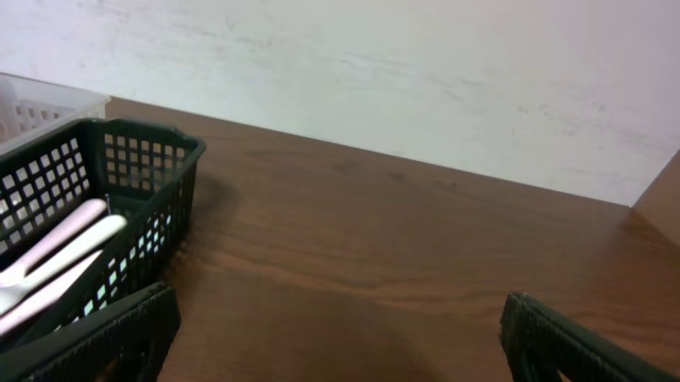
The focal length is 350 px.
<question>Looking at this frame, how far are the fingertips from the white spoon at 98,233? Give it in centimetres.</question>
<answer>Around 30.7 centimetres.</answer>
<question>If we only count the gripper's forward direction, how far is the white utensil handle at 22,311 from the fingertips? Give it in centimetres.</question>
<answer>Around 11.0 centimetres.</answer>
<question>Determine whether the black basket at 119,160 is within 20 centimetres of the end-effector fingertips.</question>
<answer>No.</answer>
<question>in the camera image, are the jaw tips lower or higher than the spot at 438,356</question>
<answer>Higher.</answer>
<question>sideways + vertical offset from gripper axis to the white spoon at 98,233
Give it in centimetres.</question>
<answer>Left: 21.9 centimetres, then down: 9.5 centimetres.</answer>
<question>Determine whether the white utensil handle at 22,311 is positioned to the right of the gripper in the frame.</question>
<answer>No.</answer>
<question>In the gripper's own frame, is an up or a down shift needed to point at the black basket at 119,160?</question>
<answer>Down.</answer>
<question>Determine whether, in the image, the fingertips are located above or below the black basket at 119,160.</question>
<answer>Below.</answer>
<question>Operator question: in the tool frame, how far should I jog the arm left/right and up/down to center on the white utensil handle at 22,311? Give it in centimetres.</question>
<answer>Left: 22.2 centimetres, then down: 10.7 centimetres.</answer>
